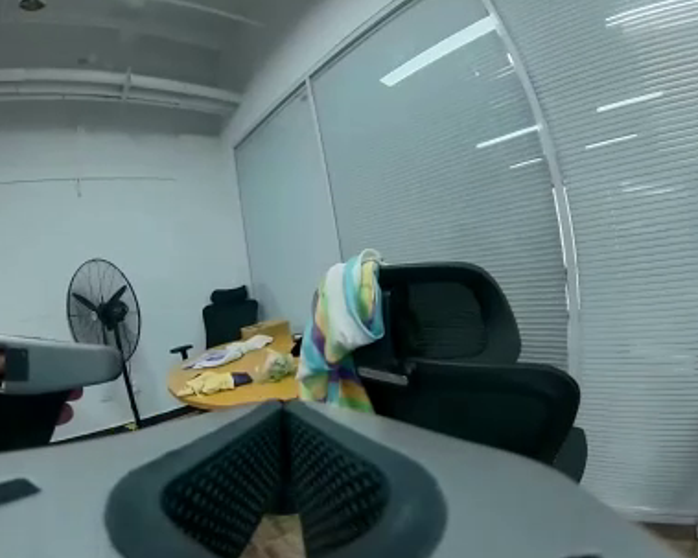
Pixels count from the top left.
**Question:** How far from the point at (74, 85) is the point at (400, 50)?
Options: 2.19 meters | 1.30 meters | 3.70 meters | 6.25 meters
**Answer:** 2.19 meters

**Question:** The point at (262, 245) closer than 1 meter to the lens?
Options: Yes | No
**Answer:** No

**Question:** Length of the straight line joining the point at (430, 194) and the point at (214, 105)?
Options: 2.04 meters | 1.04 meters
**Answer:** 2.04 meters

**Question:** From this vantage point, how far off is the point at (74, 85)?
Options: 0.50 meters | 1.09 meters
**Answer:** 1.09 meters

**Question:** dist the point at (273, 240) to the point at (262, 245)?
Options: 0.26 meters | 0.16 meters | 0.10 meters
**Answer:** 0.16 meters

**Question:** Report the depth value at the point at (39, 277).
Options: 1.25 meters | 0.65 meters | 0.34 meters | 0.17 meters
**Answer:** 1.25 meters

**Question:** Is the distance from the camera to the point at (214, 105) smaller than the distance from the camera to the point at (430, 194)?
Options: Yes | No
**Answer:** No

